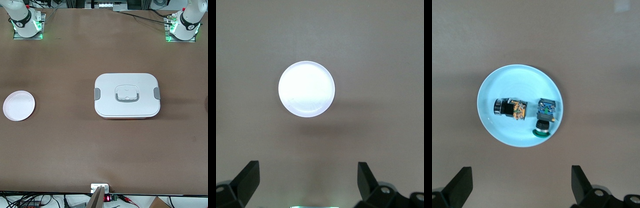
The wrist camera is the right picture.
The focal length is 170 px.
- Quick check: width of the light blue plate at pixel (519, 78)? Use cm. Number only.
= 18.4
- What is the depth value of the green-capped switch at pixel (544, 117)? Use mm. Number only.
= 344
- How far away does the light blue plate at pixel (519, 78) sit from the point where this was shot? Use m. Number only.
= 0.353
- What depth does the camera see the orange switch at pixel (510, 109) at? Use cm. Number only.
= 34.8
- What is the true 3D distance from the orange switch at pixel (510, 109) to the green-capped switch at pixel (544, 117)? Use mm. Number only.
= 73
